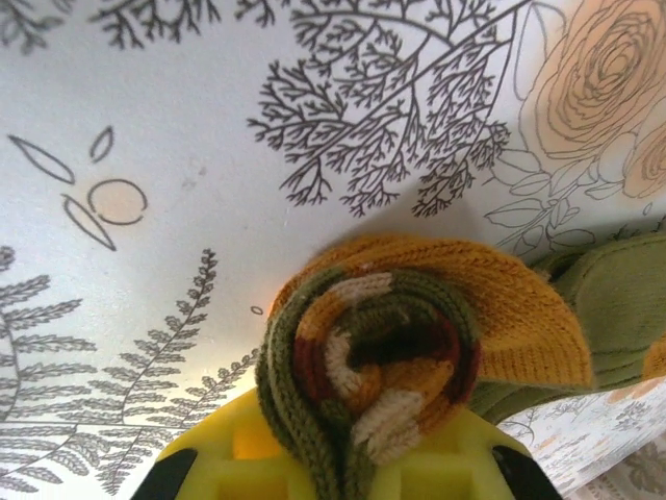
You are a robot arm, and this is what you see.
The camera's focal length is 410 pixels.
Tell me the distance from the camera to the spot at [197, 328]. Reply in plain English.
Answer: In this image, the depth of the spot at [197, 328] is roughly 0.077 m.
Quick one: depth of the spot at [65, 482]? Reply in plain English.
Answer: The spot at [65, 482] sits 0.091 m from the camera.
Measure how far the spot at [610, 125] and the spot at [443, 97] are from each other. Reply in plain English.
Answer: The spot at [610, 125] and the spot at [443, 97] are 0.047 m apart.
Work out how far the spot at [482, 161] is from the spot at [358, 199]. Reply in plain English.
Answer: The straight-line distance between the spot at [482, 161] and the spot at [358, 199] is 0.026 m.
